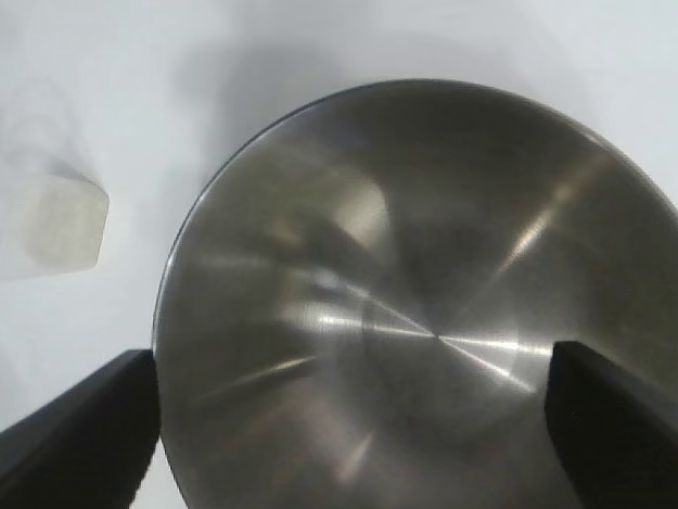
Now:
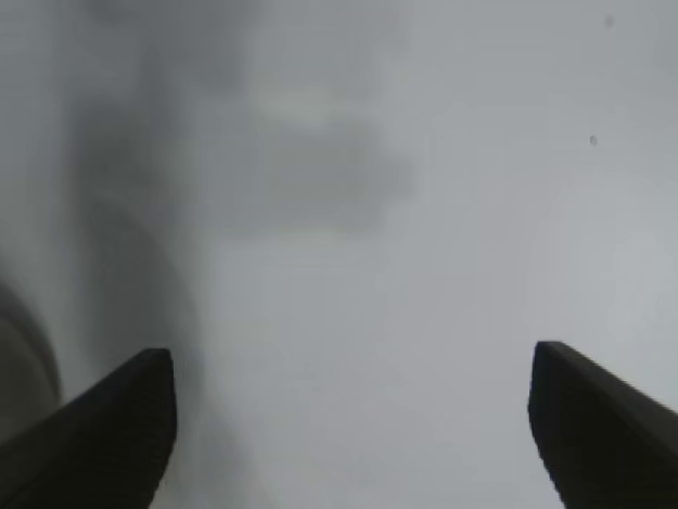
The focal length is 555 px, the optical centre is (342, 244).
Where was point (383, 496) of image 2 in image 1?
out of view
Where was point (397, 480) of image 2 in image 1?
out of view
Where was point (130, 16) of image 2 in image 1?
out of view
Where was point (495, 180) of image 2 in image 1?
out of view
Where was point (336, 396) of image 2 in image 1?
out of view
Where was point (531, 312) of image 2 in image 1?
out of view
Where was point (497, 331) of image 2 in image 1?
out of view
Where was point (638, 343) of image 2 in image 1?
out of view
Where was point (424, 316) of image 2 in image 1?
out of view
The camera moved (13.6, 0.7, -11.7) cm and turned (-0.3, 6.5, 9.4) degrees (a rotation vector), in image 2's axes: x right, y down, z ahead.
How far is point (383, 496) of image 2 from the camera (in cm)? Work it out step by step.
Same point in image 1: out of view, so can't triangulate
Depth by eye ≈ 37.8 cm
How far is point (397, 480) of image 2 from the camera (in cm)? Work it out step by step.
Same point in image 1: out of view, so can't triangulate
Depth by eye ≈ 37.7 cm
